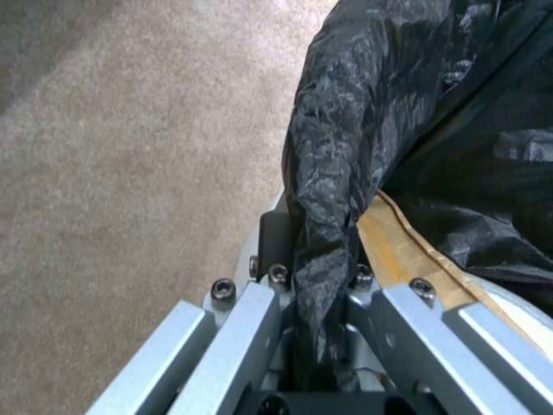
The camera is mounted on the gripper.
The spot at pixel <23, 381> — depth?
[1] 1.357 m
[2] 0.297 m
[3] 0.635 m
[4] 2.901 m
[2]
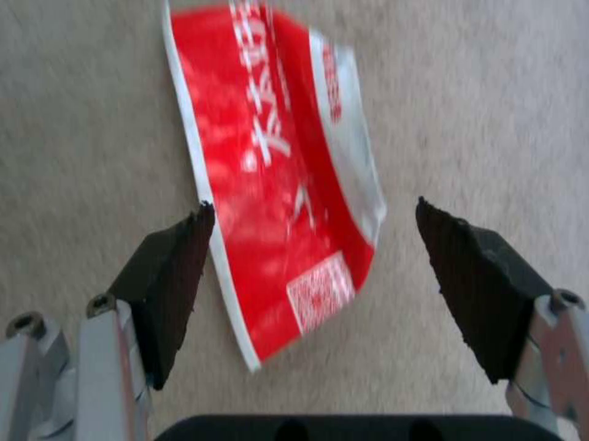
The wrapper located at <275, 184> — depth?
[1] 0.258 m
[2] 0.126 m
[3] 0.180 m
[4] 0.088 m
[3]
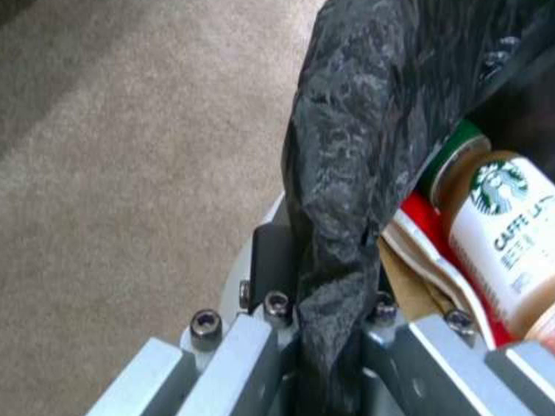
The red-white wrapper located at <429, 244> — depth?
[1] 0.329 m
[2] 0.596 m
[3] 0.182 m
[3]
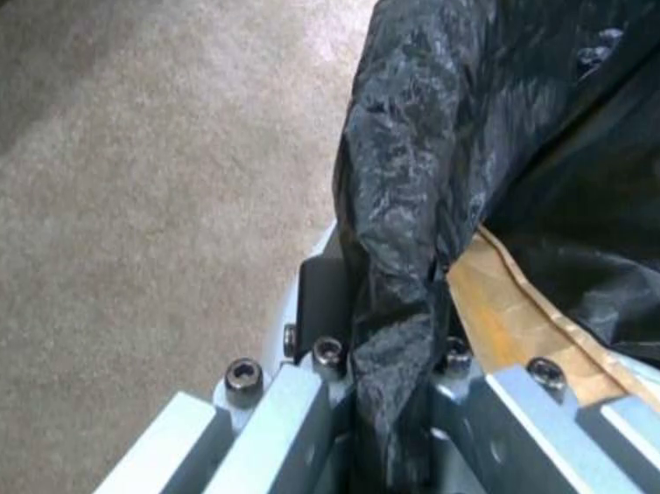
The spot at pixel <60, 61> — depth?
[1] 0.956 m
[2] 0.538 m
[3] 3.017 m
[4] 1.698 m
[2]
